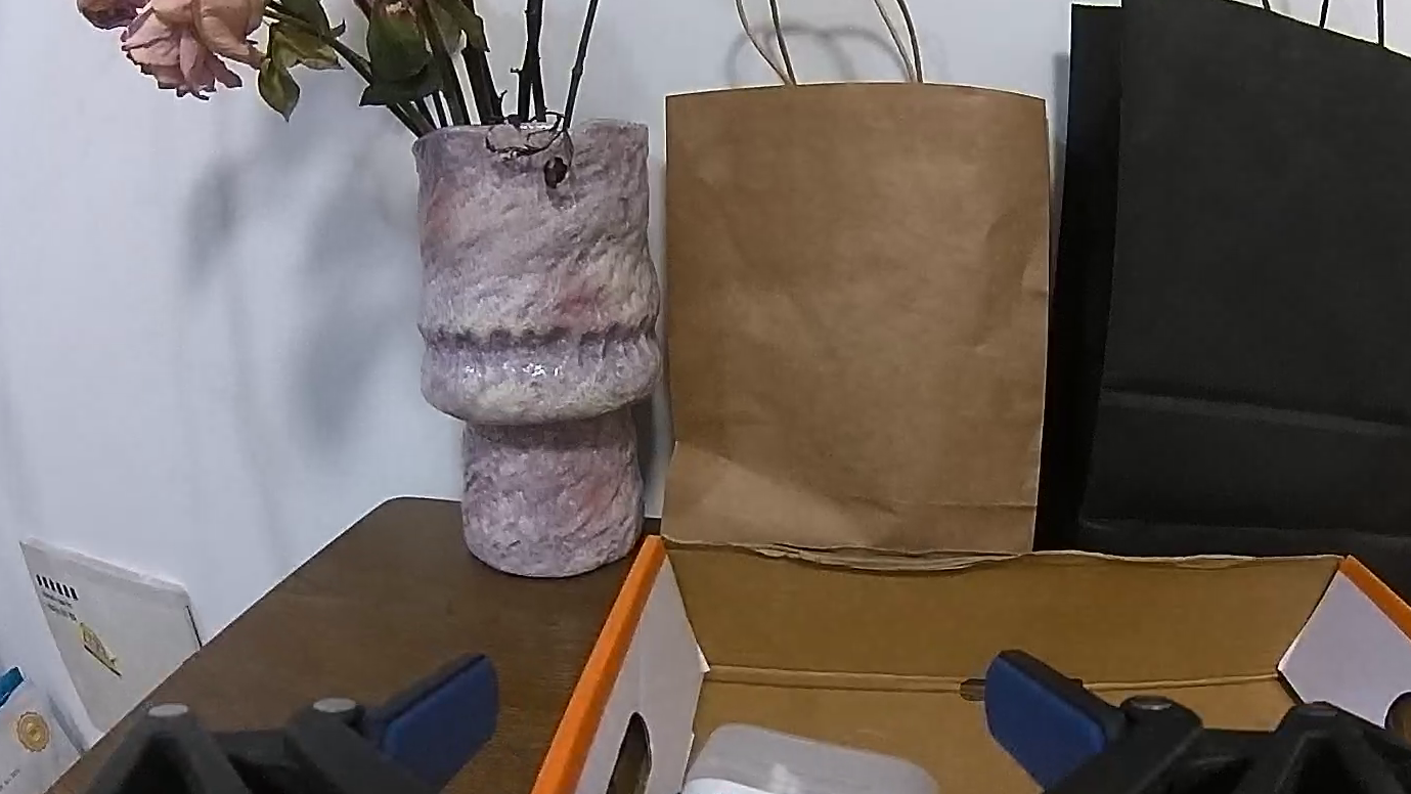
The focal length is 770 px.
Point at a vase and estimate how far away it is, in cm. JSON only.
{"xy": [540, 278], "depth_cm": 35.0}
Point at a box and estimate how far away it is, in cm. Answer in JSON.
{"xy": [716, 634], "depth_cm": 32.9}
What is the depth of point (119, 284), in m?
0.543
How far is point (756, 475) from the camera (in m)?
0.432
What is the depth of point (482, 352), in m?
0.363
